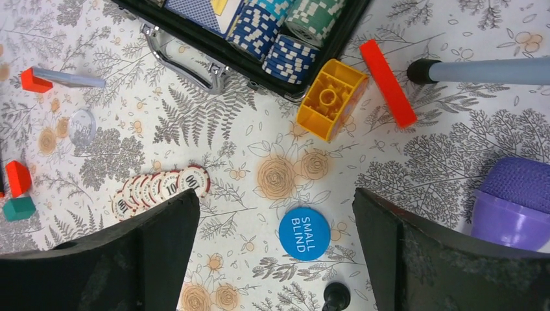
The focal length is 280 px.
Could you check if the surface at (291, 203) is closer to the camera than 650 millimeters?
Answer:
yes
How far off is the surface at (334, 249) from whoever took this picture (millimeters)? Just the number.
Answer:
260
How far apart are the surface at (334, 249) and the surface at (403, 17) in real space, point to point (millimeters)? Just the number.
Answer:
216
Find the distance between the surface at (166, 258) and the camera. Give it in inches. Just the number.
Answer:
4.1
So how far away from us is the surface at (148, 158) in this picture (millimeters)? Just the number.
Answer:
342
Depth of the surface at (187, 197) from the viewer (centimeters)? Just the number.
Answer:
12.9
